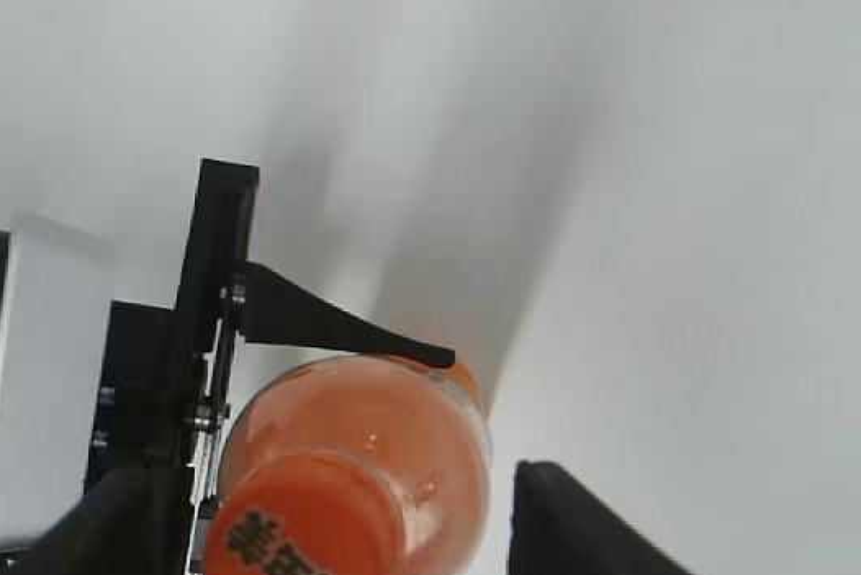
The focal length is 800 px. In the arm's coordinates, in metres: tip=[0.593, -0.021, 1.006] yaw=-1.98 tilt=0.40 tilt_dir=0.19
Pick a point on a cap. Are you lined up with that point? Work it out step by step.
Cap: at (303, 559)
Spot straight below the gripper: (333, 528)
Error right in the image ≈ -0.003 m
Error up in the image ≈ -0.003 m
Image right, in the arm's axes = (cos(yaw), sin(yaw)) = (cos(-1.98), sin(-1.98)) = (-0.398, -0.917)
Image up, in the arm's axes = (-sin(yaw), cos(yaw)) = (0.917, -0.398)
Move = error right · image right + error up · image up = -0.003 · (-0.398, -0.917) + (-0.003) · (0.917, -0.398) = (-0.002, 0.004) m
Target = tip + move = (0.593, -0.021) + (-0.002, 0.004) = (0.591, -0.017) m
Length of the move = √((-0.002)² + 0.004²) = 0.004 m
Lined up (within 0.02 m)? 0.004 < 0.02, so yes
